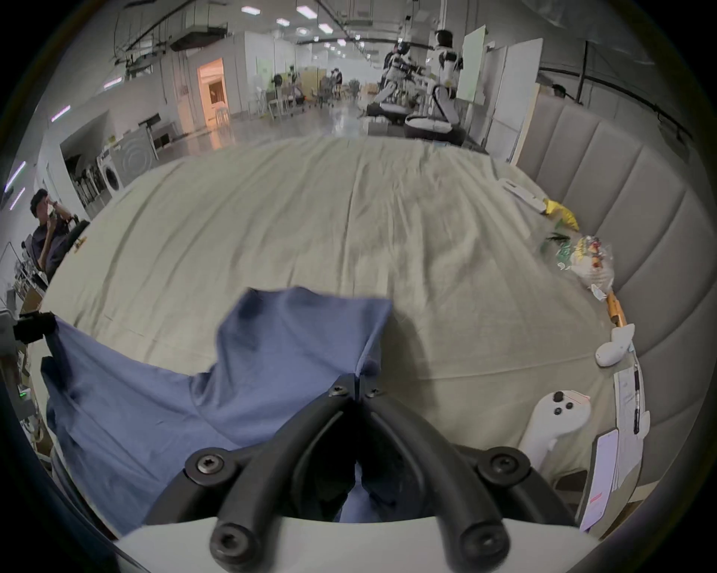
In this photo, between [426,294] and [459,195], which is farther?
[459,195]

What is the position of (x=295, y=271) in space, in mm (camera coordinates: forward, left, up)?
(248, 76, 19)

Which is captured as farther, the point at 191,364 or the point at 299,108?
the point at 299,108

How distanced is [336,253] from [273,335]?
0.131 m

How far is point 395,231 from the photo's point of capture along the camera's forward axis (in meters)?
0.296

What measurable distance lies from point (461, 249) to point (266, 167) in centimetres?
47.7

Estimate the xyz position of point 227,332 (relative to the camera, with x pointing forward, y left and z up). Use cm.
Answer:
(18.0, 13.0, -4.6)

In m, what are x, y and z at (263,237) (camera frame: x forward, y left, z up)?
(0.281, 0.137, 0.071)

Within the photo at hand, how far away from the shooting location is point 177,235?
0.286 metres

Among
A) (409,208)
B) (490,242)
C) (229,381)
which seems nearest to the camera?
(229,381)

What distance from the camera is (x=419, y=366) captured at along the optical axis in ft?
0.610

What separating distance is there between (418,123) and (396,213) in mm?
2318

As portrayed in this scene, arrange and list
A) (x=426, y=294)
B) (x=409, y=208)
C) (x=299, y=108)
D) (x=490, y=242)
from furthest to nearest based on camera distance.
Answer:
(x=299, y=108)
(x=409, y=208)
(x=490, y=242)
(x=426, y=294)

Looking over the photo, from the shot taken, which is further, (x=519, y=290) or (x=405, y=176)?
(x=405, y=176)

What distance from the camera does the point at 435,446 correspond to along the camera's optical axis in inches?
2.02

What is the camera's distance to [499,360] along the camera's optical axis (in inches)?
7.32

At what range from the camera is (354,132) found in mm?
2527

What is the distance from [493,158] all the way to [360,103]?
18.054 ft

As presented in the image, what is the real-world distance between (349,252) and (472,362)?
194mm

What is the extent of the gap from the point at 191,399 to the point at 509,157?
2689mm

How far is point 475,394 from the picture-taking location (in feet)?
0.550

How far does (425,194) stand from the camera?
0.367 m

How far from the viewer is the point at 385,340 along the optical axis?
201 mm
